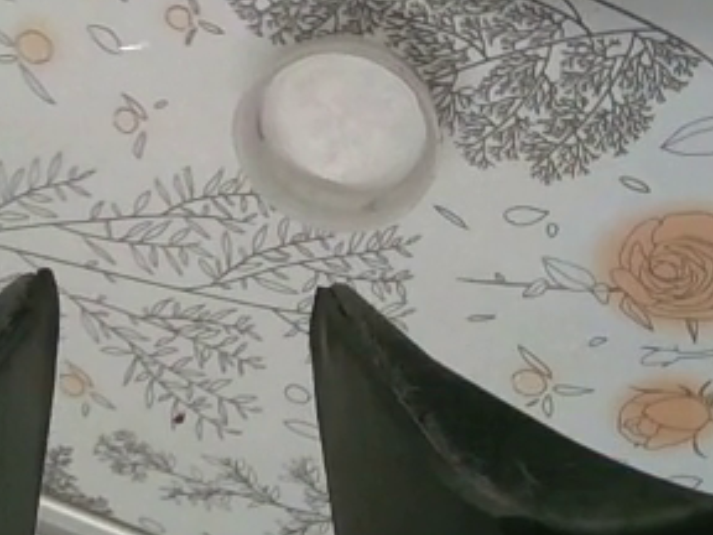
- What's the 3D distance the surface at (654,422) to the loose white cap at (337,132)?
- ~0.099 m
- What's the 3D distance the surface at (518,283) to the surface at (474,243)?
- ~0.013 m
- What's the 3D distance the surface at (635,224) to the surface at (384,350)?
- ~0.114 m
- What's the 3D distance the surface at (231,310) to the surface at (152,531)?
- ~0.086 m
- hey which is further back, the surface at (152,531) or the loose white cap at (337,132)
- the surface at (152,531)
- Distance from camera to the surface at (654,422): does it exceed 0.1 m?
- yes
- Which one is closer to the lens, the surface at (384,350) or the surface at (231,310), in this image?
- the surface at (384,350)
